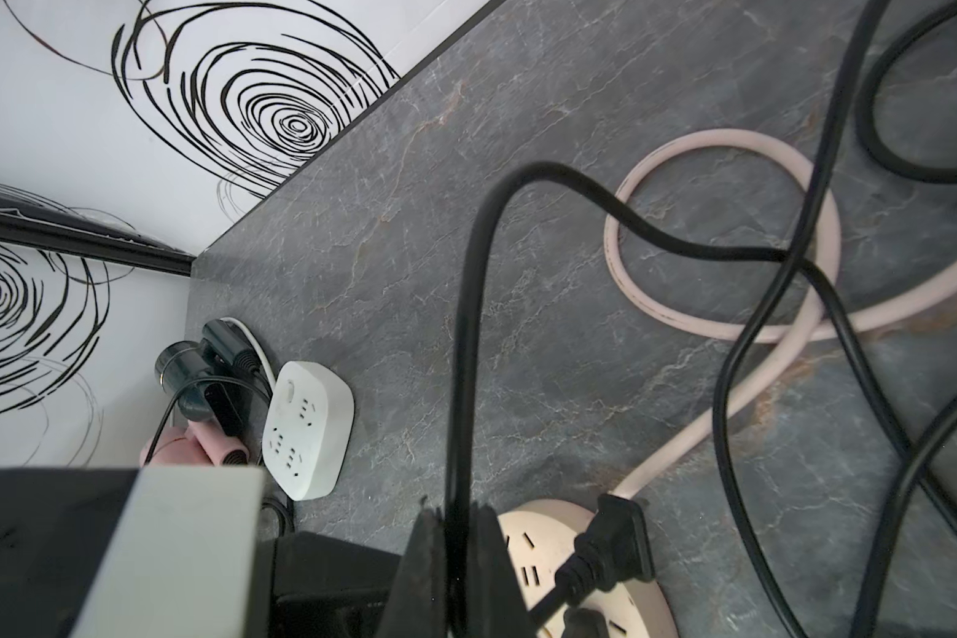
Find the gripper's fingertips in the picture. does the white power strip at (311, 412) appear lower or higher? higher
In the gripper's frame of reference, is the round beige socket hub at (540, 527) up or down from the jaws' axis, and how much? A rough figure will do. down: 10 centimeters
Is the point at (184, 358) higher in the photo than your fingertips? yes
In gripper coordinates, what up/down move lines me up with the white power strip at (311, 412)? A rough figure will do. down: 15 centimeters
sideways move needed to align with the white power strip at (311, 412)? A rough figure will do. left: 13 centimeters
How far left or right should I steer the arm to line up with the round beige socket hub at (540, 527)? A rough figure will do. right: 4 centimeters
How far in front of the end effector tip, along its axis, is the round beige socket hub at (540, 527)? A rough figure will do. 7 centimeters
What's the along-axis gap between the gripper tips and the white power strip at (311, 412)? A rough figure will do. 21 centimeters
